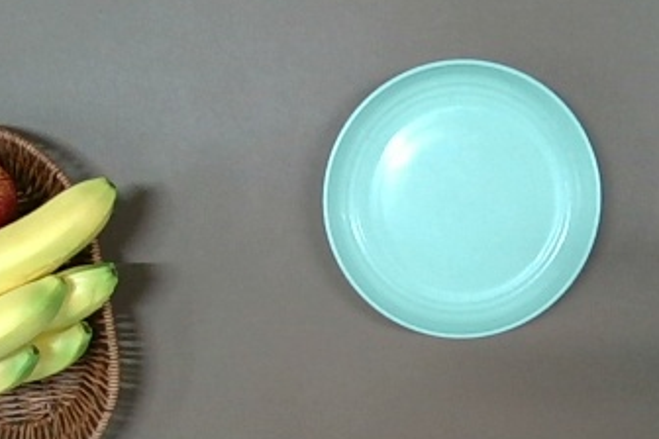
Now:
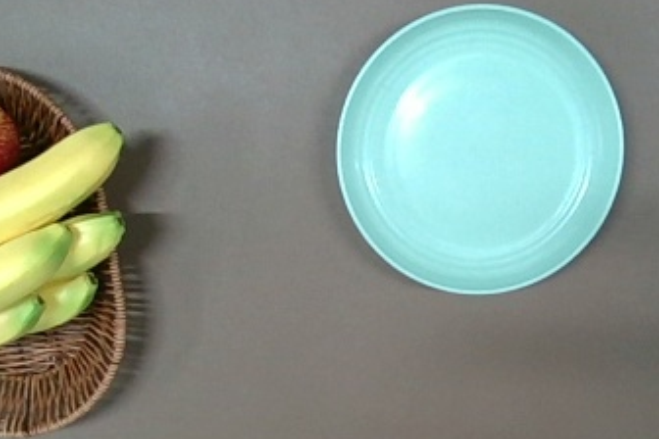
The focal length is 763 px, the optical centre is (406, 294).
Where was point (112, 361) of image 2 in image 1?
[106, 408]
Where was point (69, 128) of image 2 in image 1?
[65, 183]
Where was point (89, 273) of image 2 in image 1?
[83, 323]
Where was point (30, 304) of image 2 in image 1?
[25, 354]
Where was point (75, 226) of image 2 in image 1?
[69, 277]
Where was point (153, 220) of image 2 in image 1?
[146, 270]
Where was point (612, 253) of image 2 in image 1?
[594, 296]
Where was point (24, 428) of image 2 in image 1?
out of view
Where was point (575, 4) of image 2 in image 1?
[551, 58]
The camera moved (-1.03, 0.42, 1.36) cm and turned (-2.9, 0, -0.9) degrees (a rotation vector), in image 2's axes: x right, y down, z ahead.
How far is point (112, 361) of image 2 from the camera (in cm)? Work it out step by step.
Match in image 1: (106, 408)
Lens distortion: small
Without the rotation = (106, 408) rotated by (2.9, 0, 0.9) degrees = (106, 364)
Shift in x = 106 - 112 = -6 px, too small to triangulate
Depth ~ 56.4 cm
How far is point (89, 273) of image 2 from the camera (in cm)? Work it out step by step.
Match in image 1: (83, 323)
Lens distortion: small
Without the rotation = (83, 323) rotated by (2.9, 0, 0.9) degrees = (83, 279)
Shift in x = 83 - 89 = -6 px, too small to triangulate
Depth ~ 54.1 cm
